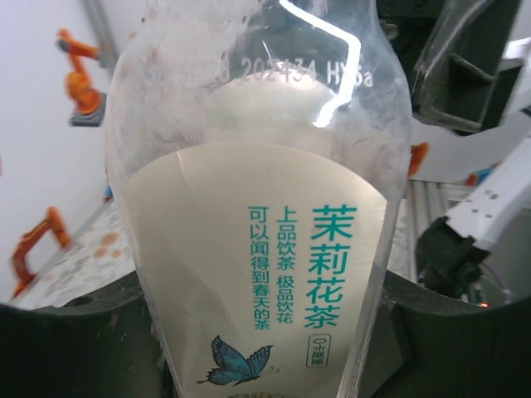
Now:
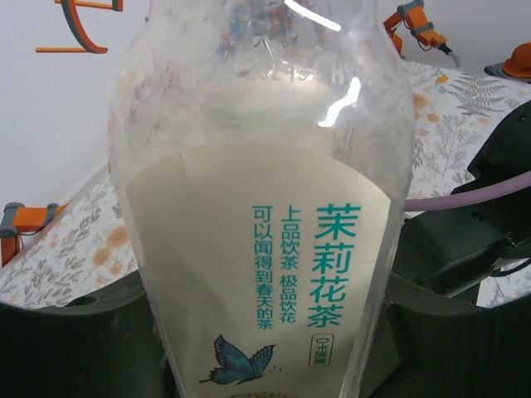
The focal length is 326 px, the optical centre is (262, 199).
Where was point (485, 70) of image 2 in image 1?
hidden
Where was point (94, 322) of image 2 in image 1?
on the gripper
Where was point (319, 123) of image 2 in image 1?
moved
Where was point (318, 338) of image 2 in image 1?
moved
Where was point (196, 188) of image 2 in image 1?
moved
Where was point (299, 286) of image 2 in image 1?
moved
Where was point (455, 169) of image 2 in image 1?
hidden
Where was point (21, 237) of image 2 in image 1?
out of view
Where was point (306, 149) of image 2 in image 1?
moved
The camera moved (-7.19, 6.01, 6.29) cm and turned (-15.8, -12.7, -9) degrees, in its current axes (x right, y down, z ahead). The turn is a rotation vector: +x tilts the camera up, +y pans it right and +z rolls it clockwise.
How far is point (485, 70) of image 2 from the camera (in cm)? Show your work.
Same point in image 1: hidden, so can't triangulate
Depth by eye: about 69.1 cm
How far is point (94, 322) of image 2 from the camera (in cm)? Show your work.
Same point in image 1: it moves with the camera, so can't triangulate
Depth by eye: about 5.5 cm
